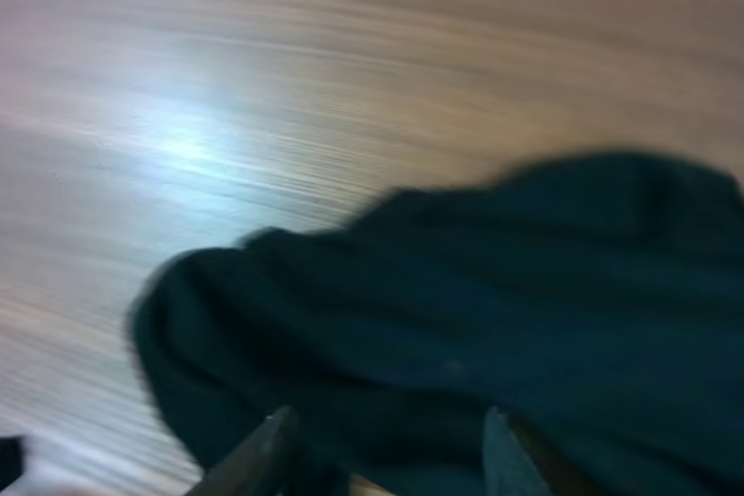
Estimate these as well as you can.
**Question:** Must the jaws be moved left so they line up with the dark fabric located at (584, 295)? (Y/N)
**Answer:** N.

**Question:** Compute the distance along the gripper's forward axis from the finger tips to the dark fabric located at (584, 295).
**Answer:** About 7 inches.

